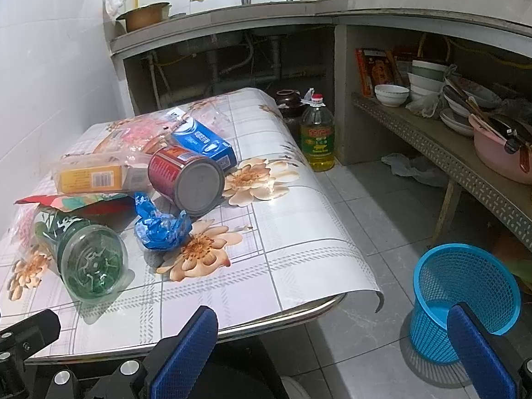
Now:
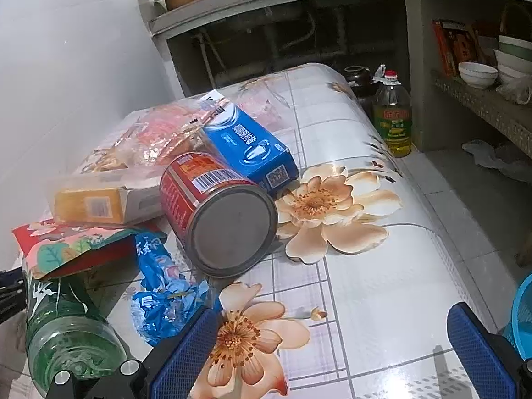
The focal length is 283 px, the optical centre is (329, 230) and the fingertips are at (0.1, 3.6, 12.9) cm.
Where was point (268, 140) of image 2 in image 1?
[218, 140]
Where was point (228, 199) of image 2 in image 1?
[198, 166]
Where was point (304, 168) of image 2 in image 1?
[240, 160]
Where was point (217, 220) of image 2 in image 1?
[190, 179]
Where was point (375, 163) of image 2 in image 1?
[286, 156]
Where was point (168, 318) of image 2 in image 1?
[163, 226]
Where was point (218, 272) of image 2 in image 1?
[189, 212]
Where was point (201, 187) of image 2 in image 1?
[184, 159]
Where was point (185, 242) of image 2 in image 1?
[171, 191]
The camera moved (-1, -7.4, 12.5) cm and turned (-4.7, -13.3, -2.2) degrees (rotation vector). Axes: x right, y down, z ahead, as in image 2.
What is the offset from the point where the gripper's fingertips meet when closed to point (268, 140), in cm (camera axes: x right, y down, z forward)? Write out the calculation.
In image 1: (218, 140)
Lens distortion: too large to triangulate
Estimated depth ≈ 22.8 cm
Right of the camera ≈ -5.2 cm
Down from the camera ≈ -7.7 cm
Offset = (right, down, depth) - fingertips = (-5.2, -7.7, 22.8) - (0.1, 3.6, 12.9) = (-5.3, -11.3, 9.9) cm
Is that point where the fingertips would close? no
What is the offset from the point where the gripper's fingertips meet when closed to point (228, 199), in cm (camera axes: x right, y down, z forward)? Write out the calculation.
In image 1: (198, 166)
Lens distortion: too large to triangulate
Estimated depth ≈ 15.2 cm
Right of the camera ≈ -5.7 cm
Down from the camera ≈ -1.8 cm
Offset = (right, down, depth) - fingertips = (-5.7, -1.8, 15.2) - (0.1, 3.6, 12.9) = (-5.8, -5.4, 2.3) cm
Is that point where the fingertips would close? no
